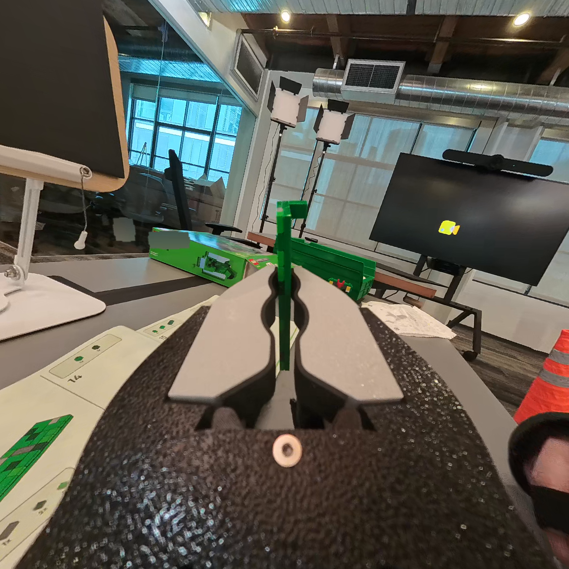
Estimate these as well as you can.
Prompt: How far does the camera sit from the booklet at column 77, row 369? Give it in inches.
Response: 8.0 in.

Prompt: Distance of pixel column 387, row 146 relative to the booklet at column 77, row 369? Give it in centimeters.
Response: Looks like 468.7 cm.

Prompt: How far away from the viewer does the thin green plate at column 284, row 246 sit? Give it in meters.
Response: 0.107 m or so.

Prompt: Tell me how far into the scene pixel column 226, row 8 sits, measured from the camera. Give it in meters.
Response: About 2.443 m from the camera.

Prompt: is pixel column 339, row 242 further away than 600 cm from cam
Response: no

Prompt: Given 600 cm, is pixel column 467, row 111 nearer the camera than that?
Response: yes

